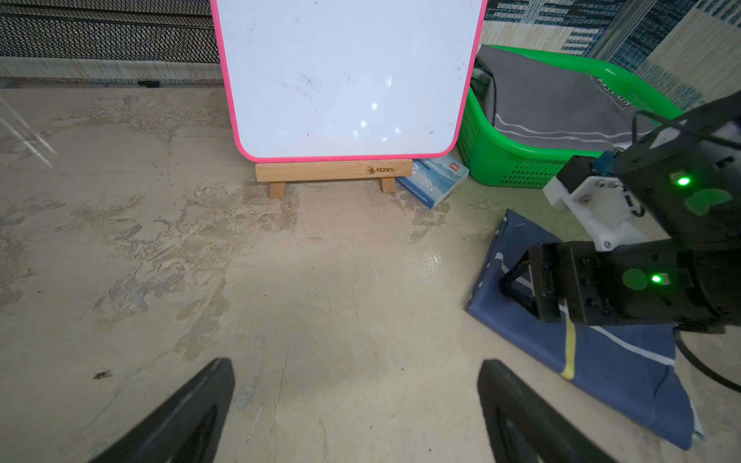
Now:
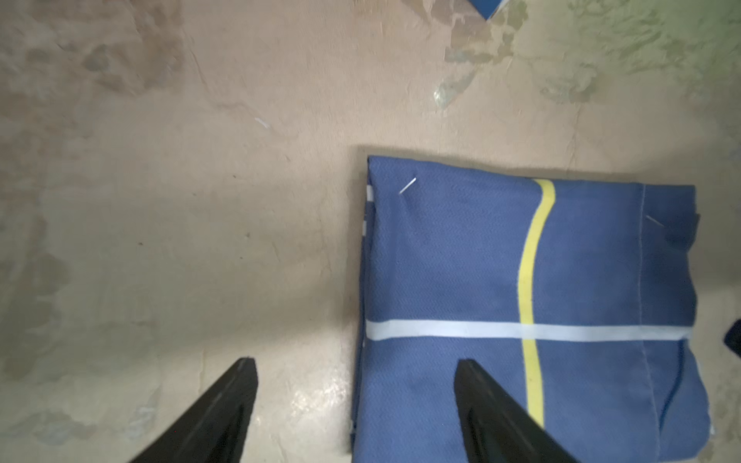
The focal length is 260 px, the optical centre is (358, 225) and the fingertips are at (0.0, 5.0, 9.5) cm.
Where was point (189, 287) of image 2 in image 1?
[284, 319]
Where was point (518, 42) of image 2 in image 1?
[447, 218]
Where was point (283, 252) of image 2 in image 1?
[333, 305]
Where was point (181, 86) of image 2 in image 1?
[295, 229]
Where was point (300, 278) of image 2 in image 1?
[341, 320]
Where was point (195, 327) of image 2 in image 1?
[284, 342]
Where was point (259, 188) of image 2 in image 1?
[324, 273]
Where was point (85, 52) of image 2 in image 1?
[258, 216]
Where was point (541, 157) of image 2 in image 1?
[466, 268]
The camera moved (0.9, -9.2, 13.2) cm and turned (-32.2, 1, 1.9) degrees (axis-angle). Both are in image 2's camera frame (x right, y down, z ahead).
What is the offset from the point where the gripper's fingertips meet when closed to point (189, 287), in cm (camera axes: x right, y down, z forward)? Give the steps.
Match in image 1: (284, 319)
Lens distortion: small
With the camera's turn undone = (284, 319) rotated by (32.2, -1, -1.9) degrees = (283, 171)
Parallax in y = 171 - 287 = -116 px
Pixels from centre = 171 - 225 = -54 px
Depth = (focal length × move down - pixels from centre × move ahead) / parallax = (260 × (-9.2) - (-54) × 13.2) / (-116) = (-2392 - (-712.8)) / (-116) = -1679.2 / (-116) = 14.5 cm
Right of the camera ≈ -9.4 cm
Down from the camera ≈ 3.3 cm
From the fingertips = (right, down, depth) - fingertips = (-9.4, 3.3, 14.5) - (0.0, 5.0, 9.5) = (-9.4, -1.7, 5.0) cm
Between the fingers? no
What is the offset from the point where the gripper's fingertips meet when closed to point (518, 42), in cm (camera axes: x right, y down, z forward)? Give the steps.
Match in image 1: (447, 218)
Lens distortion: small
With the camera's turn undone = (447, 218) rotated by (32.2, -1, -1.9) degrees = (456, 48)
Parallax in x = 456 - 518 = -62 px
Pixels from centre = 456 - 358 = 98 px
Depth = (focal length × move right - pixels from centre × move ahead) / parallax = (260 × 0.9 - 98 × 13.2) / (-62) = (234 - 1293.6) / (-62) = -1059.6 / (-62) = 17.1 cm
Right of the camera ≈ 10.6 cm
Down from the camera ≈ -11.3 cm
From the fingertips = (right, down, depth) - fingertips = (10.6, -11.3, 17.1) - (0.0, 5.0, 9.5) = (10.6, -16.3, 7.6) cm
Between the fingers? no
